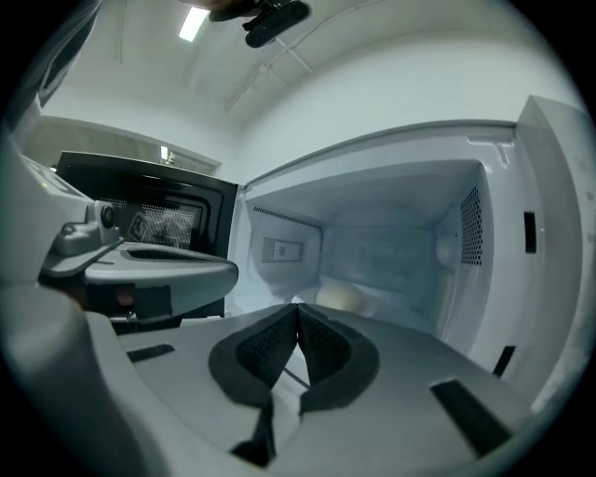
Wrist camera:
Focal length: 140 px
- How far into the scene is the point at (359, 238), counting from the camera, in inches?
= 13.9
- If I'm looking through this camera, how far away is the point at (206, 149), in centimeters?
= 189.0
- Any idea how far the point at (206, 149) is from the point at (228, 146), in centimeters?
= 40.3
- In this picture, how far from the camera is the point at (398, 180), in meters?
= 0.097
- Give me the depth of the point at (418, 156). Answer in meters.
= 0.069
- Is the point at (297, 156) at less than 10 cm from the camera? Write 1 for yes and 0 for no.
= 0
